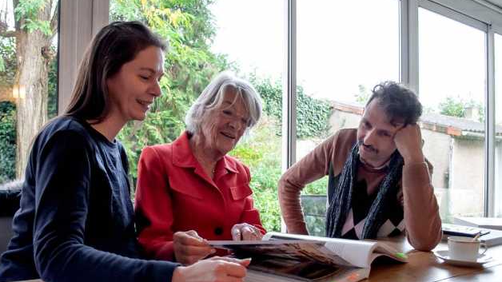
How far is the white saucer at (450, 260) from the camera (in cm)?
120.8
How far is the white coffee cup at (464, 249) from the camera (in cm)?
119.5
